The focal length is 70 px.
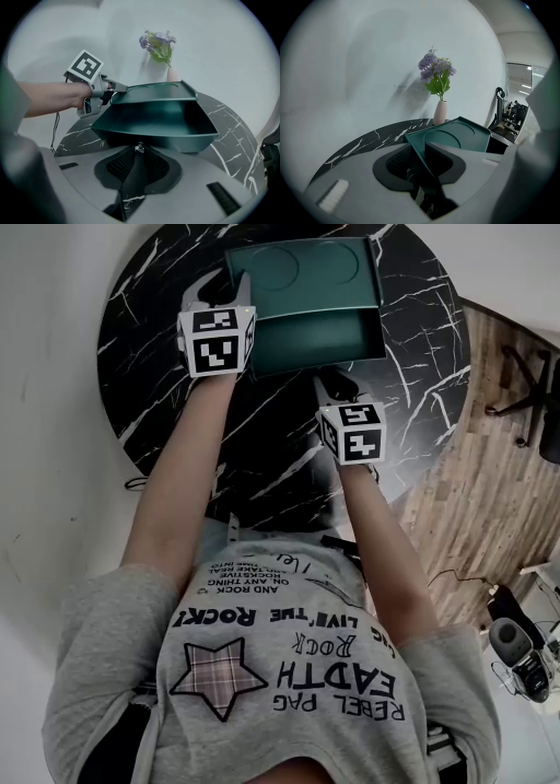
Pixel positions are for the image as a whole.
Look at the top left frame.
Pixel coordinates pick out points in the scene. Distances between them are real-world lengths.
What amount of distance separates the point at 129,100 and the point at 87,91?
0.113m

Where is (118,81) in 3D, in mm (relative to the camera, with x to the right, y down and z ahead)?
(-203, -275, 554)

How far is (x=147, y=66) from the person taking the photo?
0.380 m

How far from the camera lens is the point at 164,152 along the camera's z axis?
7.3cm

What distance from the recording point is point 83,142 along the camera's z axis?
0.178 meters

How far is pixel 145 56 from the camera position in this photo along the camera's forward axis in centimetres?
34.2

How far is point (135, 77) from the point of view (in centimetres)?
46.6

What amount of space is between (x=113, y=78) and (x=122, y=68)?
157 millimetres

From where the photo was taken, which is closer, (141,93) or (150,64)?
(141,93)

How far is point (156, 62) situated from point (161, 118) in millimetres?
358

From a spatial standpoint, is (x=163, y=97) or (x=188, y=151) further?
(x=163, y=97)

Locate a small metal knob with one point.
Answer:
[138, 148]

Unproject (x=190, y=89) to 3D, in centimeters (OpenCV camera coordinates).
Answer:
(13.6, -6.2, 14.9)

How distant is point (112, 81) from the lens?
7.05 inches

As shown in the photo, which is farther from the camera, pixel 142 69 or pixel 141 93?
pixel 142 69

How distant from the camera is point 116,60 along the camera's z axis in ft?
1.418

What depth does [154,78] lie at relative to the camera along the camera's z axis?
1.355 ft

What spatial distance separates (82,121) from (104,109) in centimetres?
14.1
